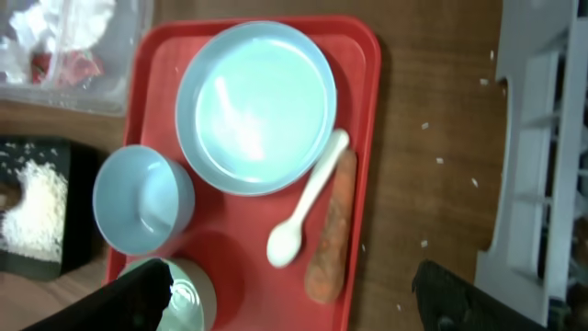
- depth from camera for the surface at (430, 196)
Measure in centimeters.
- 28.0cm.
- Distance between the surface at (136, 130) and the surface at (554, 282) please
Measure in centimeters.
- 42.1cm.
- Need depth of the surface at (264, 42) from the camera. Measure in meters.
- 0.335m.
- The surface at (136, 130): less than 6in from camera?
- No.
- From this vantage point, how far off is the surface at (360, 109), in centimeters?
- 30.2cm.
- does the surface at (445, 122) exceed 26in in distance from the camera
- No.
